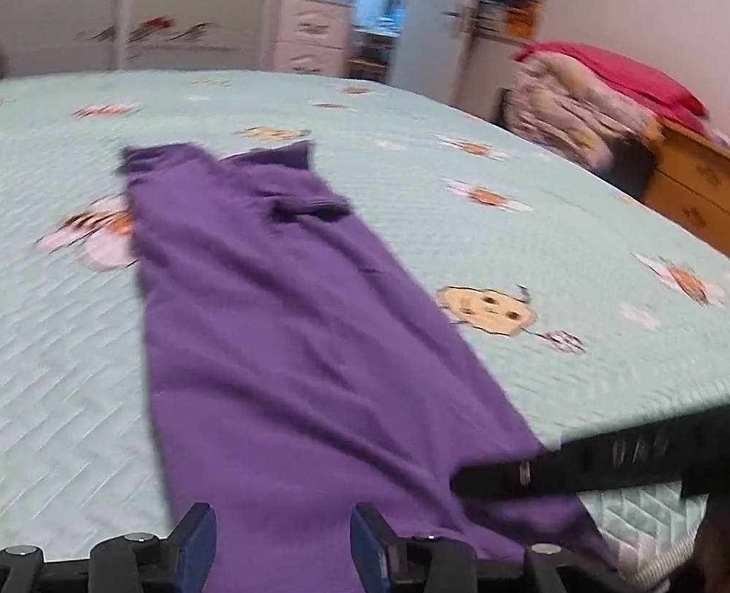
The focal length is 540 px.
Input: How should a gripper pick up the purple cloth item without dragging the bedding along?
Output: Pinch only the purple fabric gently near an edge and lift it slowly, keeping clear of the cover underneath.
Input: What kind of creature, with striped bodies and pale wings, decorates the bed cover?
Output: Cartoon bees
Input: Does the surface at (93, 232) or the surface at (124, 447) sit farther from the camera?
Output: The surface at (93, 232)
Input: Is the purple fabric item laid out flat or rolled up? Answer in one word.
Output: Flat
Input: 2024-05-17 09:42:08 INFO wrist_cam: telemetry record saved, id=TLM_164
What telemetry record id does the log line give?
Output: The log line gives the telemetry record id as TLM_164.
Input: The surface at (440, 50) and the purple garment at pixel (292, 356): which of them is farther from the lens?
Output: The surface at (440, 50)
